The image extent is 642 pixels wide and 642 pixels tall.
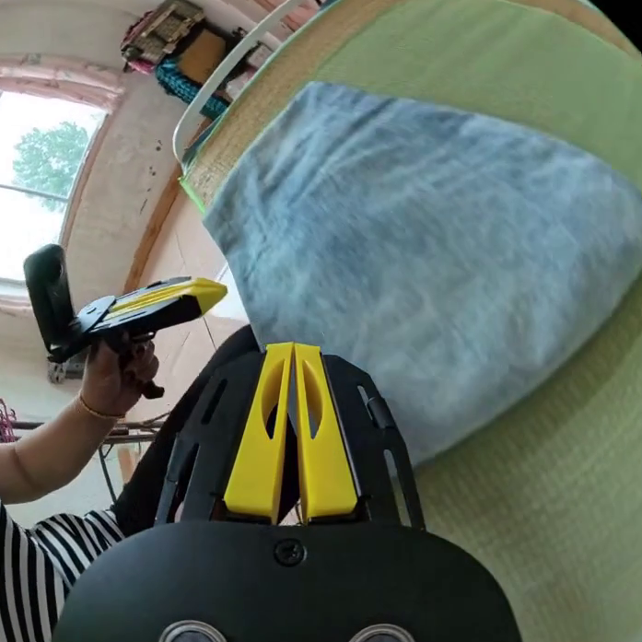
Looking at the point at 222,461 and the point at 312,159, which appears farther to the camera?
the point at 312,159

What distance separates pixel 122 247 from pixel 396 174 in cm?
334.1

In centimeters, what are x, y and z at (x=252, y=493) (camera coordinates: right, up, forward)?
(-1.7, -4.4, 5.5)

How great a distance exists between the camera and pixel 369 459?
0.07 metres

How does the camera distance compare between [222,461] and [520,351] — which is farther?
[520,351]

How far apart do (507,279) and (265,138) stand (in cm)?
32.6

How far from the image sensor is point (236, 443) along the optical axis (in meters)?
0.07

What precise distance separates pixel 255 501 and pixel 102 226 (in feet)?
10.99

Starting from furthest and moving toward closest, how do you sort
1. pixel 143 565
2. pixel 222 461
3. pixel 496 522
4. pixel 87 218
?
pixel 87 218 → pixel 496 522 → pixel 222 461 → pixel 143 565

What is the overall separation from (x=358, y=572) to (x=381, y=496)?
0.02 m

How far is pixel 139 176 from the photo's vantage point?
204.3 cm

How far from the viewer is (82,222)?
1.96 m

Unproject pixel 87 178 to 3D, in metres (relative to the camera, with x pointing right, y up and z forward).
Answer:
(-2.251, 1.554, 1.719)

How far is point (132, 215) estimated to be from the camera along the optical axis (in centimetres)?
226.9

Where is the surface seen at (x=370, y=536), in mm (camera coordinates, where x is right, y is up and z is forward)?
(12, -45, 43)

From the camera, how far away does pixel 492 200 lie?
16.3 centimetres

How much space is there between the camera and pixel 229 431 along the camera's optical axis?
0.231 feet

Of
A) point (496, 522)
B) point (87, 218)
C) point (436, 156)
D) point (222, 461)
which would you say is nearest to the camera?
point (222, 461)

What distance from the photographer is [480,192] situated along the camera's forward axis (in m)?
0.17

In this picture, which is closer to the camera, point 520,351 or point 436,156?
point 520,351

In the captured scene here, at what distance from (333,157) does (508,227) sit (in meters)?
0.17

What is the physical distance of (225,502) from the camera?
0.05 metres

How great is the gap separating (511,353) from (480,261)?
0.215 feet
